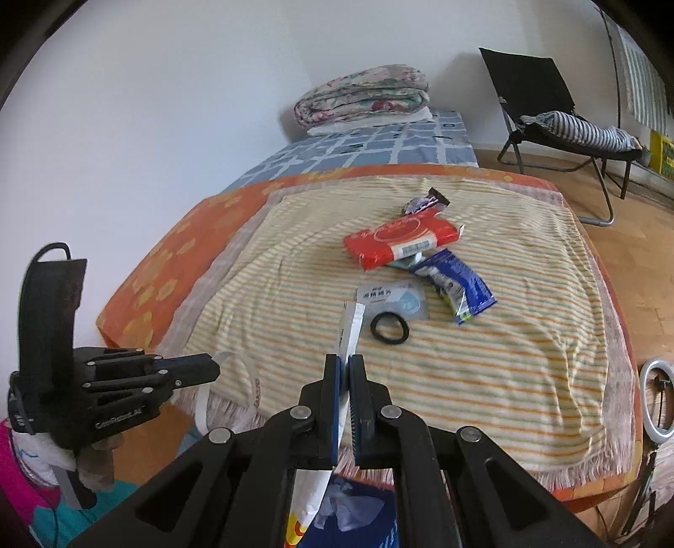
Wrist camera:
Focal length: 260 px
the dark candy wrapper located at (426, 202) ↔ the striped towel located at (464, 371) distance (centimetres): 26
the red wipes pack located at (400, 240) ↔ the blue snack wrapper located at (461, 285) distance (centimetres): 9
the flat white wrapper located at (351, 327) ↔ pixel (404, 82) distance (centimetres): 131
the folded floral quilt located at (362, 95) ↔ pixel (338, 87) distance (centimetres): 13
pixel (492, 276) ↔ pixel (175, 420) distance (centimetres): 44
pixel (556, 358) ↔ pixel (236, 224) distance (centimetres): 65
